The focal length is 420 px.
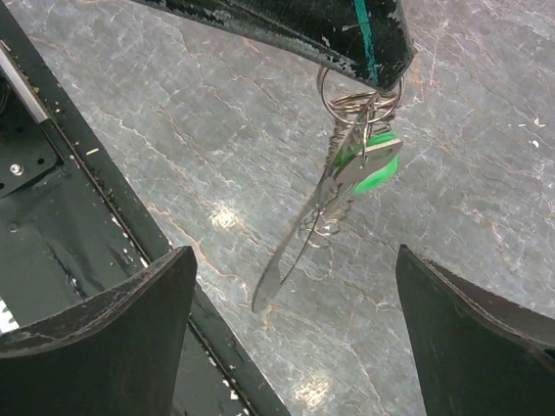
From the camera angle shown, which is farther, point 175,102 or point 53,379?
point 175,102

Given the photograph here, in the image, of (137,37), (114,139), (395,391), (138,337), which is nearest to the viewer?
(138,337)

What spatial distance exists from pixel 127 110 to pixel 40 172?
9.8cm

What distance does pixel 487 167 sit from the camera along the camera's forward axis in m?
0.407

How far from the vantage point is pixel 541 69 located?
17.15 inches

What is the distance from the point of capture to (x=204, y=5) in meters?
0.093

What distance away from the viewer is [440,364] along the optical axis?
0.334 ft

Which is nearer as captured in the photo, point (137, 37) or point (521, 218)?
point (521, 218)

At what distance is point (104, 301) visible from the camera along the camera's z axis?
97mm

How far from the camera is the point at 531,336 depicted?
2.74 inches

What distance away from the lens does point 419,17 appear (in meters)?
0.451

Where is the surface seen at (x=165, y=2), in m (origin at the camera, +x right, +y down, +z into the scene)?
(-0.024, -0.044, 0.090)

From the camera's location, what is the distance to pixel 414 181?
40.4cm

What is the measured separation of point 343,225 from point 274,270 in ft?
0.250

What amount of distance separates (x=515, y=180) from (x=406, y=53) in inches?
14.38

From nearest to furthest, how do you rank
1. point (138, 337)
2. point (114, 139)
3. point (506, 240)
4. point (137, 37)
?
point (138, 337), point (506, 240), point (114, 139), point (137, 37)

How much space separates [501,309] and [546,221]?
14.76 inches

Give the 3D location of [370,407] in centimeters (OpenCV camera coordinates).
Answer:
(7.9, 17.0, 35.3)

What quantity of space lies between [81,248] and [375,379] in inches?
11.16

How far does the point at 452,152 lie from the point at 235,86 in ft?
0.747

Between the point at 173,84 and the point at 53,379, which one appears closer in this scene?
the point at 53,379

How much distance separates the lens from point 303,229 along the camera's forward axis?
1.285ft

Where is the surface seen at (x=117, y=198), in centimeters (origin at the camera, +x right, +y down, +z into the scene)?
(-14.8, -0.9, 40.2)
